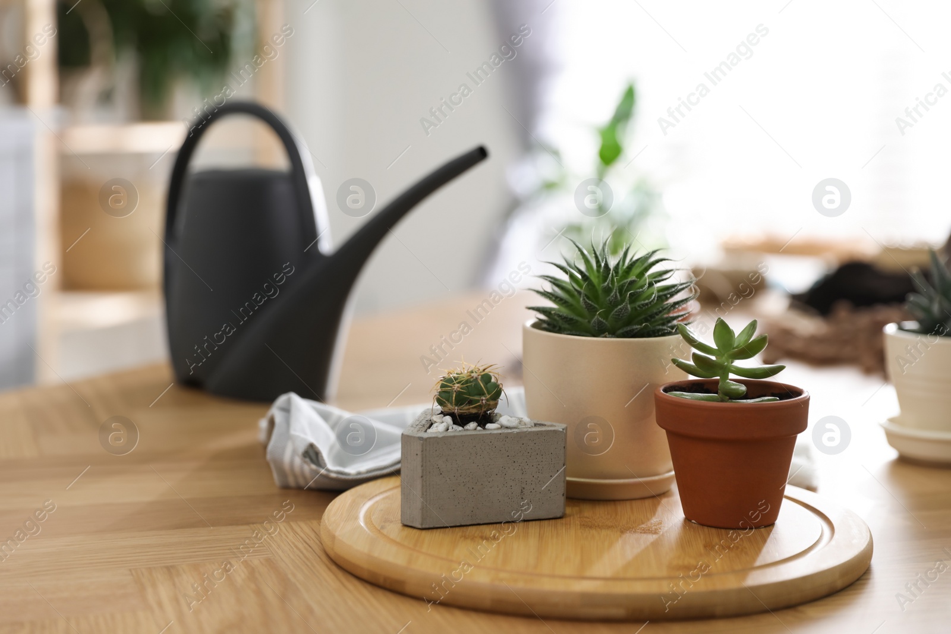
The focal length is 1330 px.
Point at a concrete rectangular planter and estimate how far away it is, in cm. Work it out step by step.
Pixel: (482, 475)
Edge pixels: (402, 479), (564, 470)
Size in pixels = √((564 - 402)² + (479 - 470)²) = 162 px
Actual size ≈ 9.3 cm
Depth = focal length · actual size / size in pixels = 1330 · 9.3 / 162 = 76.4 cm
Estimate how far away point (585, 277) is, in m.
0.83
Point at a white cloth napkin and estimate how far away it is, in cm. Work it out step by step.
Pixel: (375, 444)
Edge pixels: (261, 440), (813, 459)
Size in pixels = √((813 - 261)² + (459 - 440)²) = 552 px
Actual size ≈ 37.6 cm
Depth = focal length · actual size / size in pixels = 1330 · 37.6 / 552 = 90.6 cm
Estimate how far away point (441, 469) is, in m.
0.76
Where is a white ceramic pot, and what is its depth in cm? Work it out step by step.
Pixel: (604, 408)
Edge pixels: (532, 320), (646, 495)
Size in pixels = √((646 - 532)² + (495 - 320)²) = 209 px
Actual size ≈ 12.9 cm
Depth = focal length · actual size / size in pixels = 1330 · 12.9 / 209 = 82.1 cm
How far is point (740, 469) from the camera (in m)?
0.77
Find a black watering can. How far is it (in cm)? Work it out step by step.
Pixel: (264, 270)
Edge pixels: (207, 390), (307, 153)
Size in pixels = √((307 - 207)² + (390 - 153)²) = 257 px
Actual size ≈ 21.6 cm
Depth = focal length · actual size / size in pixels = 1330 · 21.6 / 257 = 111.8 cm
